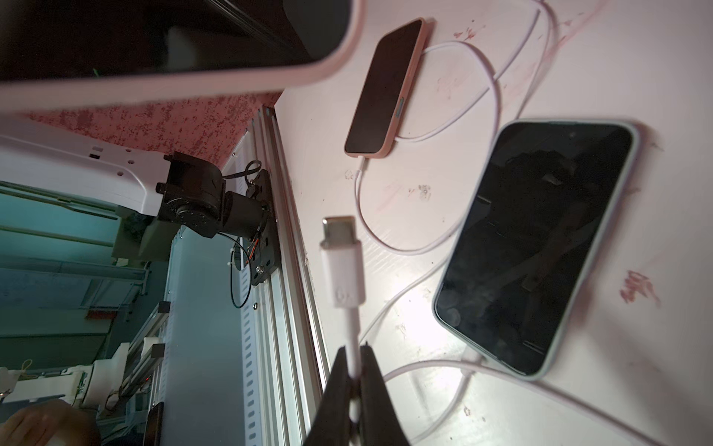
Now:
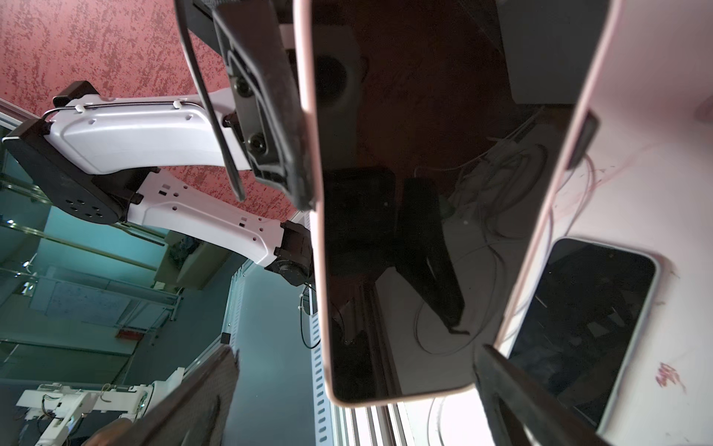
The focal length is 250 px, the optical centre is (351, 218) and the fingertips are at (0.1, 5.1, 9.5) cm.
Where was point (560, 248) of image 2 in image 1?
[511, 140]
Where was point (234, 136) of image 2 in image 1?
out of view
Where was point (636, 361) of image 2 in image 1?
[597, 273]
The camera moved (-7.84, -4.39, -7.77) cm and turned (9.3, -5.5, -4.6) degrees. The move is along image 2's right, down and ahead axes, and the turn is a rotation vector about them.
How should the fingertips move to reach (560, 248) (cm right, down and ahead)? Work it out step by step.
Same point in image 1: (511, 140)
Lens distortion: small, but non-square pixels can throw off triangulation
Depth by eye ≈ 25.2 cm
Right of the camera = (x - centre x) * depth / focal length = (560 - 351) * 25.2 / 250 = 21.1 cm
Down from the camera = (y - centre y) * depth / focal length = (248 - 218) * 25.2 / 250 = 3.0 cm
Offset = (right, down, depth) - fingertips = (21.1, 3.0, 25.2) - (0.1, 5.1, 9.5) = (21.0, -2.1, 15.7) cm
Between the fingers? no
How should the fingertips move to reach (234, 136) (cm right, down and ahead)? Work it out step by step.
Same point in image 1: out of view, so can't triangulate
Depth by eye ≈ 22.1 cm
Right of the camera ≈ -10.4 cm
Down from the camera ≈ -6.7 cm
Offset = (right, down, depth) - fingertips = (-10.4, -6.7, 22.1) - (0.1, 5.1, 9.5) = (-10.5, -11.8, 12.6) cm
Between the fingers? no
